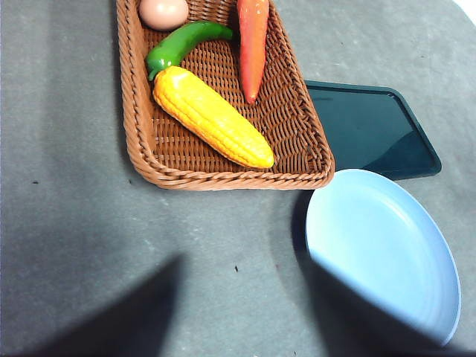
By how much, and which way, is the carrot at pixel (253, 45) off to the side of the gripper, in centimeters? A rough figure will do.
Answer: 1 cm to the right, more or less.
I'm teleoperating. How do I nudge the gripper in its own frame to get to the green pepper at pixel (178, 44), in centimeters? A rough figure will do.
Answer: You'd move 7 cm to the left, 8 cm up and 29 cm forward.
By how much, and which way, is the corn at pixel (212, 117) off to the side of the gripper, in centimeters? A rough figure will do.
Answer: 3 cm to the left, more or less.
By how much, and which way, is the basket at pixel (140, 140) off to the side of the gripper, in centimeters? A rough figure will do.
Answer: 8 cm to the left, more or less.
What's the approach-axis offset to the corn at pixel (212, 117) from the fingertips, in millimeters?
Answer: Roughly 212 mm ahead of the tips.
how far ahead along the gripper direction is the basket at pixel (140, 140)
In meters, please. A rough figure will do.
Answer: Looks like 0.15 m.
